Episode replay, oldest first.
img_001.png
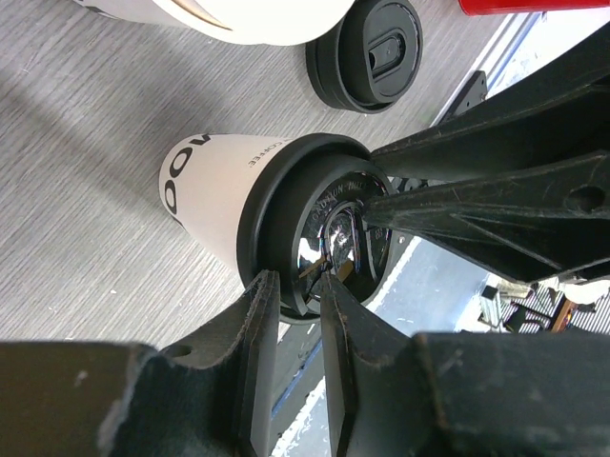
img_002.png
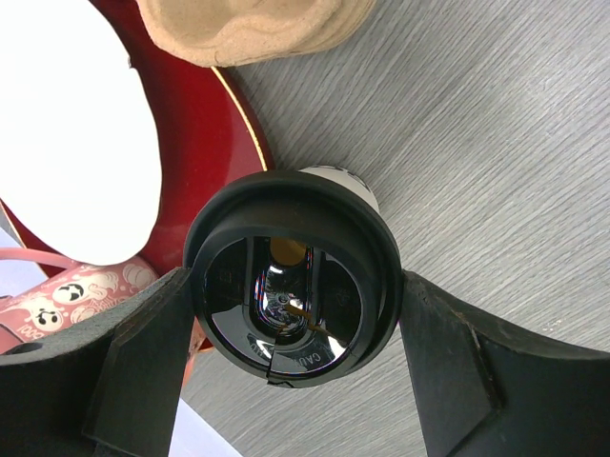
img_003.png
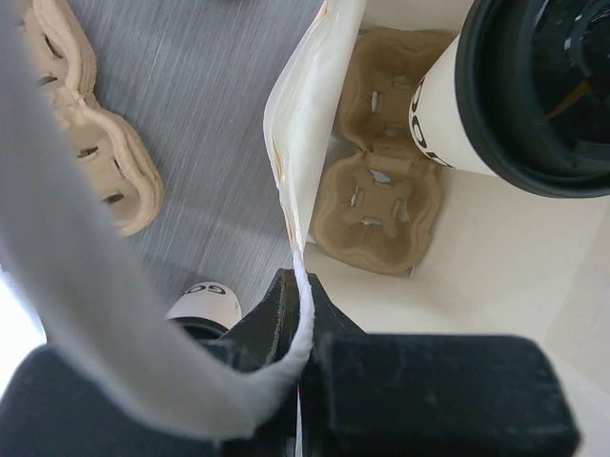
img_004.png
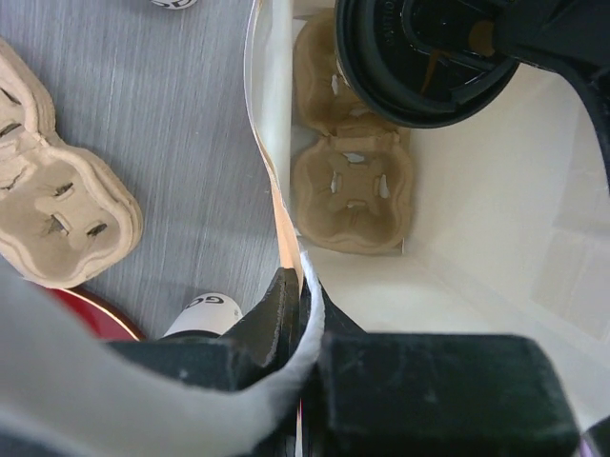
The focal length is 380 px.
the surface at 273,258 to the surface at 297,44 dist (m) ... 0.203
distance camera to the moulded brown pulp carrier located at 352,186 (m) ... 0.362
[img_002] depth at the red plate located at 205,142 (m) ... 0.268
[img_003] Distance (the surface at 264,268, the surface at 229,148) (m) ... 0.125
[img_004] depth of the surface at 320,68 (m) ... 0.327
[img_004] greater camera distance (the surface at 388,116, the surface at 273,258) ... surface at 273,258
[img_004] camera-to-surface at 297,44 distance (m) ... 0.311
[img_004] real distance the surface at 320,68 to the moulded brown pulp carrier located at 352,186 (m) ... 0.111
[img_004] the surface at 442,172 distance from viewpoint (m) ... 0.306
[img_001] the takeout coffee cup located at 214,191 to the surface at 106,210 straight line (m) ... 0.085
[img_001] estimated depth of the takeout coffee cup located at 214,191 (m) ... 0.165
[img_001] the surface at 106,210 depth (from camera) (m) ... 0.210
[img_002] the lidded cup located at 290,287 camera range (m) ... 0.133
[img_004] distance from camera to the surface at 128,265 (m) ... 0.376
